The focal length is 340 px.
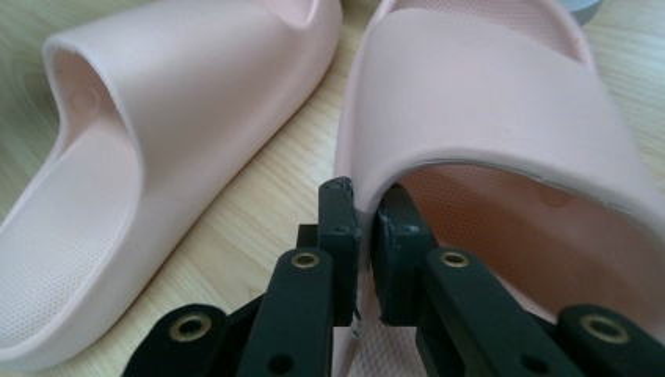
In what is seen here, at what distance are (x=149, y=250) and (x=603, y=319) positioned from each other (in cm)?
17.6

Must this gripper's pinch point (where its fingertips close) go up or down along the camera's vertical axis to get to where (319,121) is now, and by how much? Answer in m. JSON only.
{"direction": "up", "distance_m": 0.044}

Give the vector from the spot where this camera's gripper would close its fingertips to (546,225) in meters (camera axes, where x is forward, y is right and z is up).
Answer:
(0.005, 0.066, -0.006)

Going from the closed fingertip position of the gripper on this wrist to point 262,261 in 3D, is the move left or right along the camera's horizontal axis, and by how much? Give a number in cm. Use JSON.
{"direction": "left", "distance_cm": 4.3}

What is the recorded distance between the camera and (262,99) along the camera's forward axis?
17.2cm

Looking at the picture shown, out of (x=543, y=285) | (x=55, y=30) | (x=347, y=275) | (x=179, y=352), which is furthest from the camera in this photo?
(x=55, y=30)

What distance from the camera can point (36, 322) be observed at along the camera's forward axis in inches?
6.07

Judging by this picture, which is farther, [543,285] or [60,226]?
[60,226]

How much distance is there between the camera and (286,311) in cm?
5.6

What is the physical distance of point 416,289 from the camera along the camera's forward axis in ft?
0.25

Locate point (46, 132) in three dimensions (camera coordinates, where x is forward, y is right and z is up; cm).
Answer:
(24.3, -20.5, 4.0)

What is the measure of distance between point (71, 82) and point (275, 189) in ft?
0.37

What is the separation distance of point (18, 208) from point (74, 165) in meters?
0.04

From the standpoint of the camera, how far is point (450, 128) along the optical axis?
0.259 feet

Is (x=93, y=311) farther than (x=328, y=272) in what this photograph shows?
Yes

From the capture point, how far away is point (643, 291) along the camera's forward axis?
3.52 inches

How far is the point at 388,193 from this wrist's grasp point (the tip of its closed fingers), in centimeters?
2.4

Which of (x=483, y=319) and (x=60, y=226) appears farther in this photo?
(x=60, y=226)

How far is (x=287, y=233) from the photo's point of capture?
171 millimetres

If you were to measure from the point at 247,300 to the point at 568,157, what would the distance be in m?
0.14

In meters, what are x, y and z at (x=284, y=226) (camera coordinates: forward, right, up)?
(0.173, -0.024, -0.020)

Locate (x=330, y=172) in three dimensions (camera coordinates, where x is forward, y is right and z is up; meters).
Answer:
(0.179, -0.001, 0.008)

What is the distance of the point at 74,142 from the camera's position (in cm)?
18.6

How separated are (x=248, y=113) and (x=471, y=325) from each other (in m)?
0.15

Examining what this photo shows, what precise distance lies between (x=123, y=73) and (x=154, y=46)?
0.02 m

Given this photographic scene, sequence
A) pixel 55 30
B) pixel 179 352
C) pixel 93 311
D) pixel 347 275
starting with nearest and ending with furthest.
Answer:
pixel 179 352 < pixel 347 275 < pixel 93 311 < pixel 55 30

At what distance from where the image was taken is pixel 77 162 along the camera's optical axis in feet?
0.60
